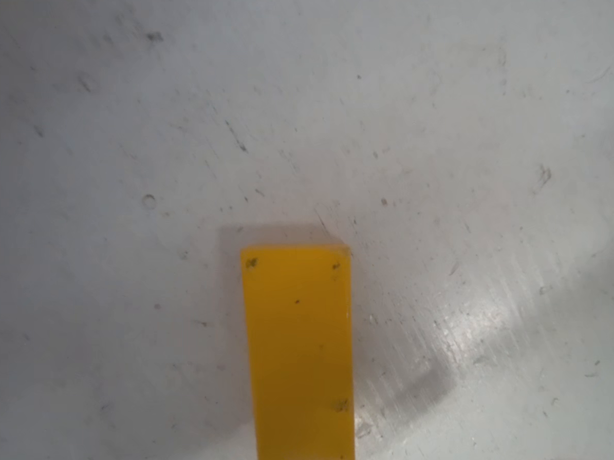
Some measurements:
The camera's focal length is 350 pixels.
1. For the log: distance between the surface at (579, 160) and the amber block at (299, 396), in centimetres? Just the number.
12
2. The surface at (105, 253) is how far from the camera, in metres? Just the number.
0.11
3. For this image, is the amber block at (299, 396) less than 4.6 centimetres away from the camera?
Nope
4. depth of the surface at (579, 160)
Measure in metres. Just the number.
0.10
